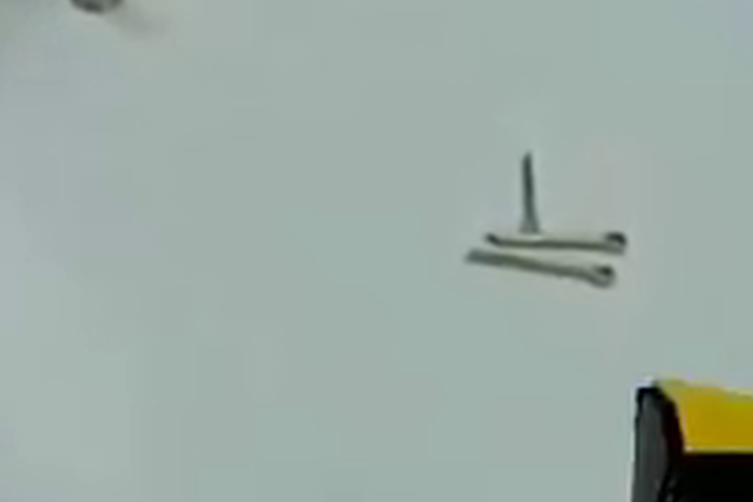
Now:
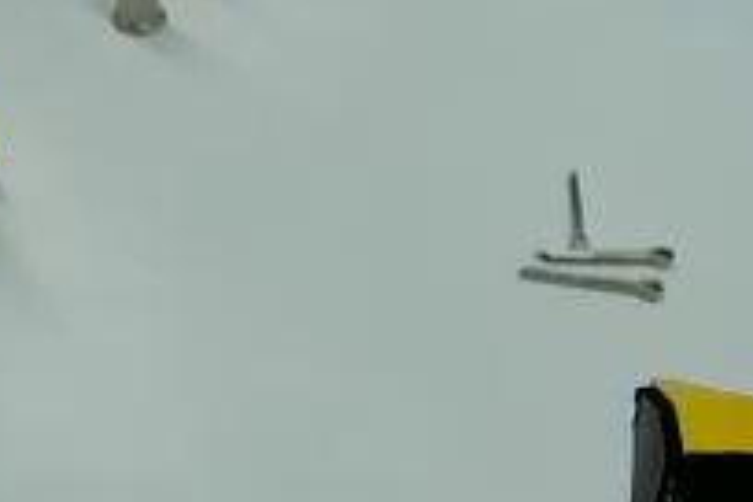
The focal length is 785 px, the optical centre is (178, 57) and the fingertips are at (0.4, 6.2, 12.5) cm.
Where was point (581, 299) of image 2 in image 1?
[531, 283]
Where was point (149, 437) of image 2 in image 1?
[107, 417]
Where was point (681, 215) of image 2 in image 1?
[640, 201]
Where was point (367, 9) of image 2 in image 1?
out of view
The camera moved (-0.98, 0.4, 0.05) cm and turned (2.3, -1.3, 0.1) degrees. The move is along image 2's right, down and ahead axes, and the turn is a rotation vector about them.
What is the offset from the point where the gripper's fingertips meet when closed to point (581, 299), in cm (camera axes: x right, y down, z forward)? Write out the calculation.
Same point in image 1: (531, 283)
Lens distortion: too large to triangulate
Estimated depth ≈ 22.2 cm
Right of the camera ≈ 13.1 cm
Down from the camera ≈ 7.8 cm
Offset = (right, down, depth) − fingertips = (13.1, 7.8, 22.2) − (0.4, 6.2, 12.5) = (12.7, 1.6, 9.7) cm
Is that point where the fingertips would close? no
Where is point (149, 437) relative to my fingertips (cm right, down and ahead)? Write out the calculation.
Same point in image 1: (107, 417)
Lens distortion: too large to triangulate
Estimated depth ≈ 19.8 cm
Right of the camera ≈ -0.8 cm
Down from the camera ≈ 10.5 cm
Offset = (right, down, depth) − fingertips = (-0.8, 10.5, 19.8) − (0.4, 6.2, 12.5) = (-1.2, 4.3, 7.3) cm
Is that point where the fingertips would close? no
